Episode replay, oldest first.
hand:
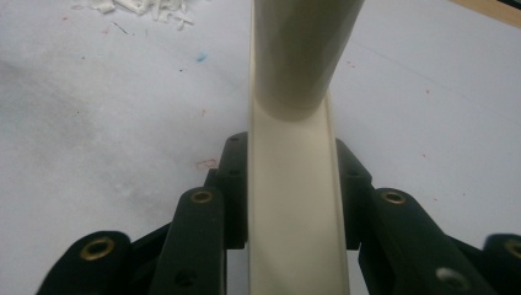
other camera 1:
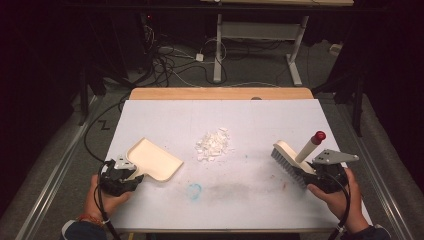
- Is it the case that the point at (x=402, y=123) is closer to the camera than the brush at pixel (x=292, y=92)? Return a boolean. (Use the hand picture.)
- false
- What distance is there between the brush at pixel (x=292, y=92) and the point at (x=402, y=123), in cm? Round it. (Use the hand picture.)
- 18 cm or so.
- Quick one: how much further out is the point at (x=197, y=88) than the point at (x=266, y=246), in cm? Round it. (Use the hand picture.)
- The point at (x=197, y=88) is farther by 15 cm.
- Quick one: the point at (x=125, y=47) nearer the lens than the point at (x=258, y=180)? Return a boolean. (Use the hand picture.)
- false
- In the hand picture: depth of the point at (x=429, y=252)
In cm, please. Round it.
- Approximately 5 cm.
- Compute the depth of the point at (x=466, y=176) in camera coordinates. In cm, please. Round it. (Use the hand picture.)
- Roughly 20 cm.
